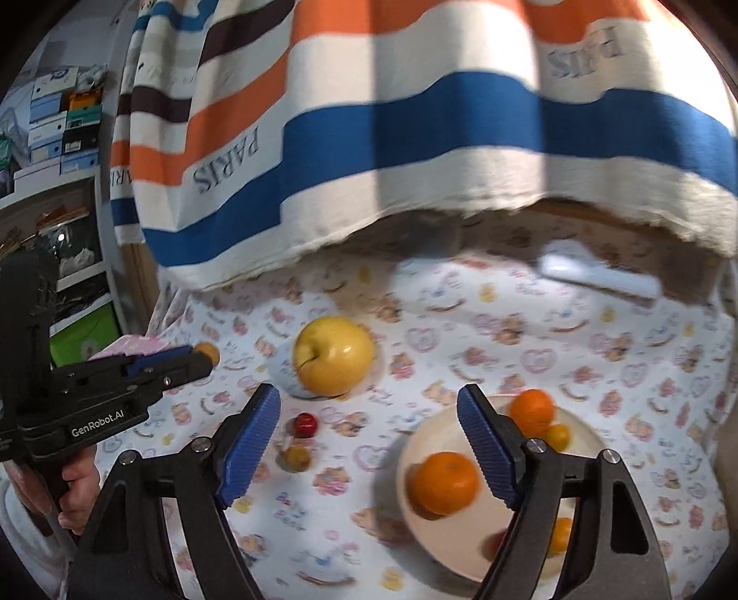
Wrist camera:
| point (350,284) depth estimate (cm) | 32 |
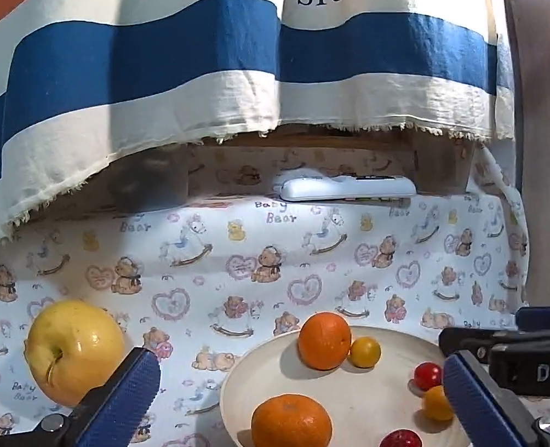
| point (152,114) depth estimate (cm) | 25 |
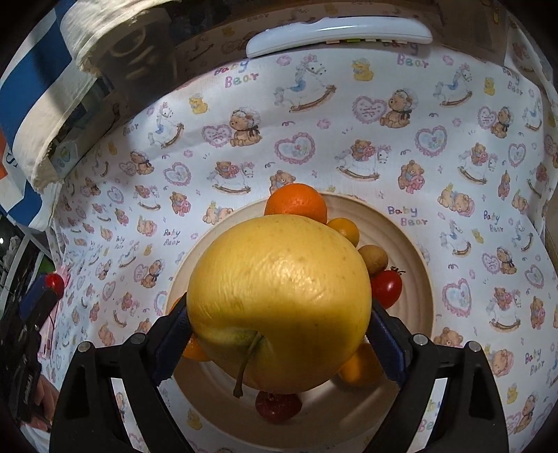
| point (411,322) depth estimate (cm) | 11 |
